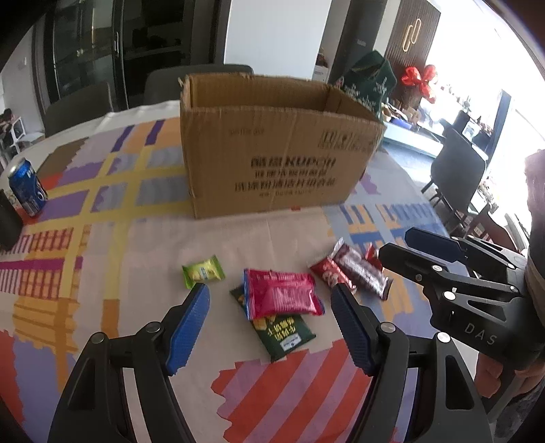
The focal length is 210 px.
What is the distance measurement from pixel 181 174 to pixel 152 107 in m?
0.389

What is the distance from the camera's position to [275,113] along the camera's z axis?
0.163m

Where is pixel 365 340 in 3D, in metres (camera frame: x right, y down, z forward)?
(0.037, 0.042, 0.067)

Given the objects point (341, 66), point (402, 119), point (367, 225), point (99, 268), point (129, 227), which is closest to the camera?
point (99, 268)

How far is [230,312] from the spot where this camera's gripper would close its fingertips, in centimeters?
9.2

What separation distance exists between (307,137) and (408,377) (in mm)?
306

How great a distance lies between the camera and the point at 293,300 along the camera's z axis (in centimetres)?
19.3

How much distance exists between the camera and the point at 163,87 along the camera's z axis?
0.485 metres

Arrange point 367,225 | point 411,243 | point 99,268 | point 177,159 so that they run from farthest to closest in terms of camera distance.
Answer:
point 177,159 → point 367,225 → point 99,268 → point 411,243

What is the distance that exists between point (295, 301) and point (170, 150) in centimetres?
34.3

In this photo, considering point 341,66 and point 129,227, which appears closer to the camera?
point 129,227

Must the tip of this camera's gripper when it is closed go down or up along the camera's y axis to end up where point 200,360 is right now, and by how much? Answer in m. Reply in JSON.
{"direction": "down", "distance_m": 0.087}

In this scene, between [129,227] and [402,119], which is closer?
[129,227]

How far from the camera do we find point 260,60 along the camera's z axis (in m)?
0.985

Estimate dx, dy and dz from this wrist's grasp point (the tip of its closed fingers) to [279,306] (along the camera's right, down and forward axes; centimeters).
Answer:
(0.9, 3.4, 5.3)

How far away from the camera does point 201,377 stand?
0.507 ft

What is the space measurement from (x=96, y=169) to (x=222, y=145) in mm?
321

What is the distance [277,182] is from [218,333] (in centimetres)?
17.7

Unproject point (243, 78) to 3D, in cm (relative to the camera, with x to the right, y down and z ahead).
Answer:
(-3.7, -21.7, 23.9)

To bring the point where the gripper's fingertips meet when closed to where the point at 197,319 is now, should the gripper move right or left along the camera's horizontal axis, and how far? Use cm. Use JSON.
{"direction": "left", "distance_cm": 3.6}

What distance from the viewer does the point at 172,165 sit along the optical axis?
0.320 m

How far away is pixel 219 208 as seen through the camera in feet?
0.825

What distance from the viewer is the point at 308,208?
302mm

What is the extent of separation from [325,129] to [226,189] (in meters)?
0.125

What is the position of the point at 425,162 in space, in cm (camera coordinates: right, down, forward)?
(224.2, -99.4, 228.3)

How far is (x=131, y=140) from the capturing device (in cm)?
35.9

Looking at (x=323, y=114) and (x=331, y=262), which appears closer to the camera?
(x=323, y=114)
